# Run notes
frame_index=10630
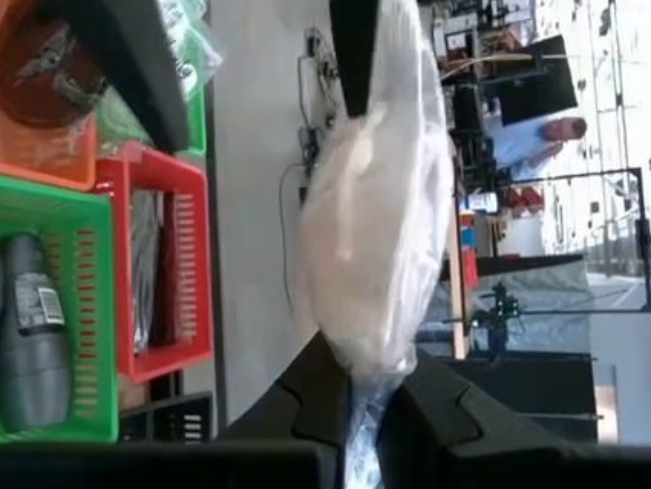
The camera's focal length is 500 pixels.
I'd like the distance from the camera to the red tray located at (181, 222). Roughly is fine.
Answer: 0.4 meters
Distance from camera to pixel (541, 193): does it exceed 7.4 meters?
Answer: No
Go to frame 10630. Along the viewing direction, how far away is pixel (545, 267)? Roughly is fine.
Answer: 3.6 meters
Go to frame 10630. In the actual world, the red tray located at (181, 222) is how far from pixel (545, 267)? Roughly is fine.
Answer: 3.6 meters
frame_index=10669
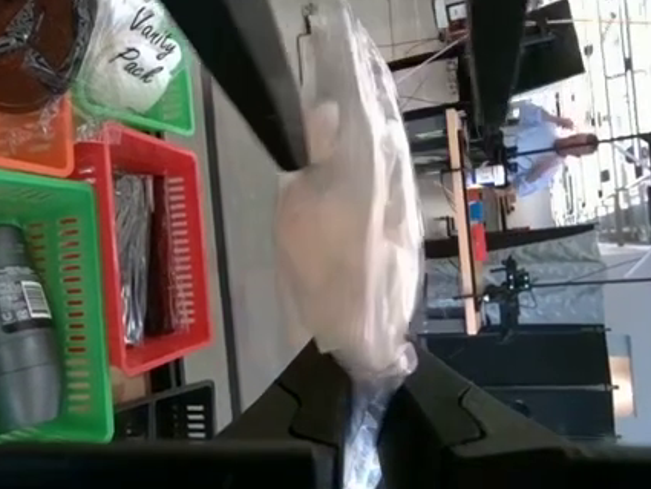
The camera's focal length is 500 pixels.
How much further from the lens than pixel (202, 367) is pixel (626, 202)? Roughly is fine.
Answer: 1.6 meters
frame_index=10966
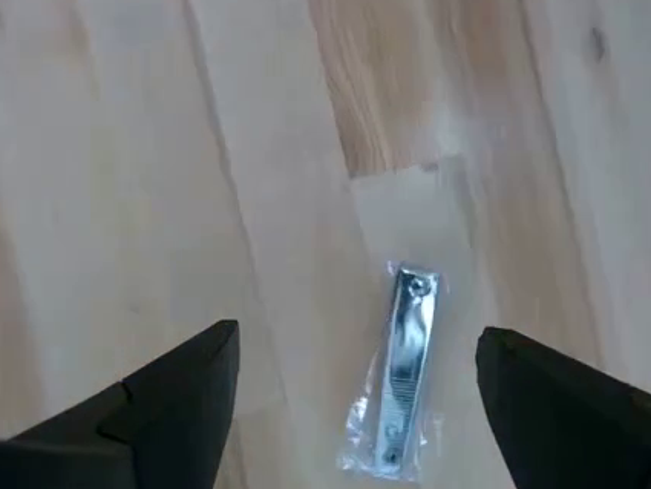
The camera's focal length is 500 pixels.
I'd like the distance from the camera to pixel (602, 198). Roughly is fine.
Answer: 0.2 meters
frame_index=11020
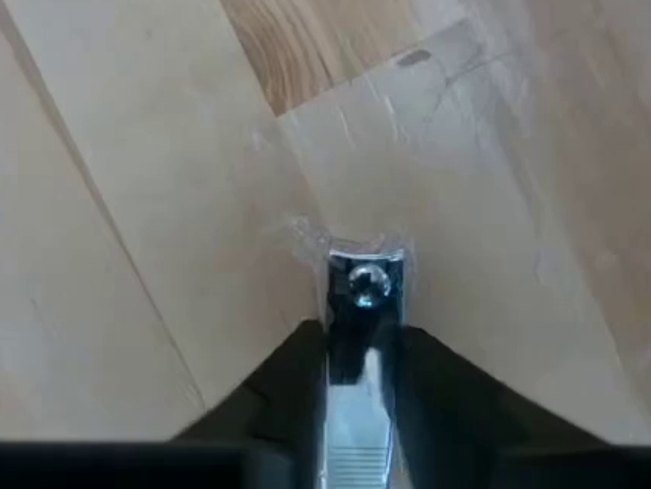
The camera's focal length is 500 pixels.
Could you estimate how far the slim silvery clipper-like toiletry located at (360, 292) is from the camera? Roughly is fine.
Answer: 0.1 meters
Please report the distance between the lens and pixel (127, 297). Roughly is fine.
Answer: 0.1 meters
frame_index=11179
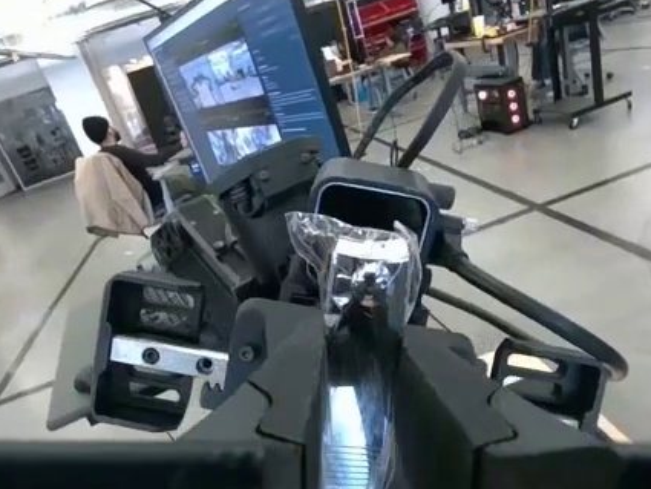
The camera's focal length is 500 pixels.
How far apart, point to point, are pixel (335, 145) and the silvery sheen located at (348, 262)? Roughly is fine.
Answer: 0.7 meters
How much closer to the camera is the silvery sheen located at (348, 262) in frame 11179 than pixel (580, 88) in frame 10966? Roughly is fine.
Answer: 0.1 meters
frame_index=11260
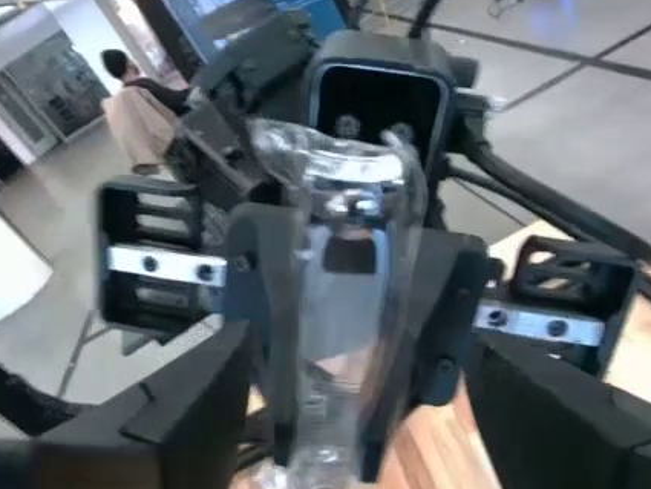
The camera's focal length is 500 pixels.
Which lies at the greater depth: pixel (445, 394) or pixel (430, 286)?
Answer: Pixel (445, 394)
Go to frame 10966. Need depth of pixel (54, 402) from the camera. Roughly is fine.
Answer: 0.2 meters
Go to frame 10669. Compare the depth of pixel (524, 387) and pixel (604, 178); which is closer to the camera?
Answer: Pixel (524, 387)
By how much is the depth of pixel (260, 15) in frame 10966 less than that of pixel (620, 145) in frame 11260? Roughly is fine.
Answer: 2.0 meters
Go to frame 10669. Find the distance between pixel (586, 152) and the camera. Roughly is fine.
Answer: 3.5 meters
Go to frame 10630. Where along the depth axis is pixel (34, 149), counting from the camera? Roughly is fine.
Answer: 0.3 meters
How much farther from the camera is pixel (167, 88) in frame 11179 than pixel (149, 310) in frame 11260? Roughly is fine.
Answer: 1.1 meters
